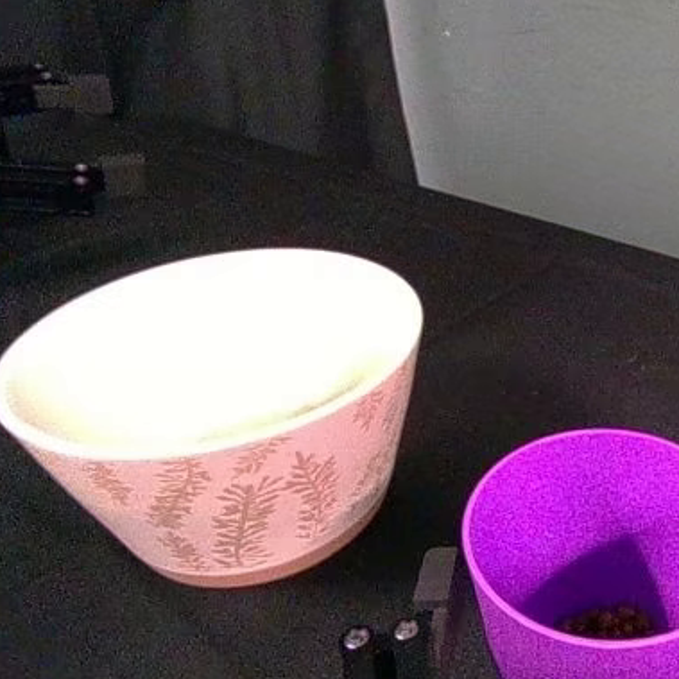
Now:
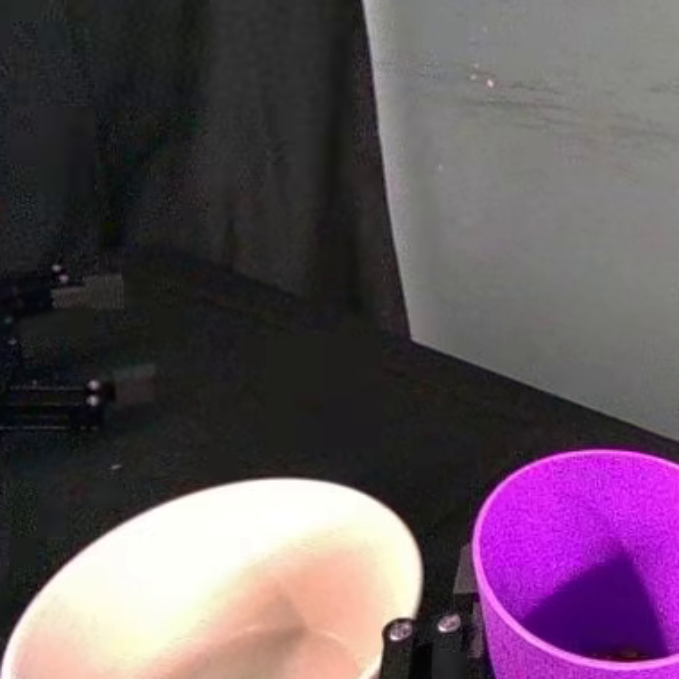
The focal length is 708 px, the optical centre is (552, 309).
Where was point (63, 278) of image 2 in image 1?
[46, 75]
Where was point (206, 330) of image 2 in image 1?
[210, 182]
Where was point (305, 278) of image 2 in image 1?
[313, 154]
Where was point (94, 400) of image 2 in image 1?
[81, 180]
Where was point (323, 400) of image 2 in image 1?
[328, 234]
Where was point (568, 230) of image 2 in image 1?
[582, 90]
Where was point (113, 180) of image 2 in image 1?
[110, 46]
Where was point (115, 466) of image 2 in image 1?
hidden
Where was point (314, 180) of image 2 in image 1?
[317, 47]
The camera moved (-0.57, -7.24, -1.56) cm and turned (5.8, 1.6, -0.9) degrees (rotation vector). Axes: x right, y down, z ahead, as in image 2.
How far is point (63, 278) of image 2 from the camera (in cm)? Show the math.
In image 1: (46, 75)
Lens distortion: small
Corrected for the turn = (46, 75) rotated by (-5.8, -1.6, 0.9) degrees = (34, 140)
Parallax in y = 140 - 278 = -138 px
Pixels from centre = 140 - 309 = -169 px
Depth = (focal length · move down - pixels from centre · move ahead) / parallax = (708 · (-7.24) - (-169) · (-1.56)) / (-138) = (-5125.92 - 263.64) / (-138) = -5389.56 / (-138) = 39.1 cm
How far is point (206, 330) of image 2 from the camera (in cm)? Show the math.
In image 1: (210, 182)
Lens distortion: small
Corrected for the turn = (210, 182) rotated by (-5.8, -1.6, 0.9) degrees = (192, 248)
Parallax in y = 248 - 330 = -82 px
Pixels from centre = 248 - 309 = -61 px
Depth = (focal length · move down - pixels from centre · move ahead) / parallax = (708 · (-7.24) - (-61) · (-1.56)) / (-82) = (-5125.92 - 95.16) / (-82) = -5221.08 / (-82) = 63.7 cm
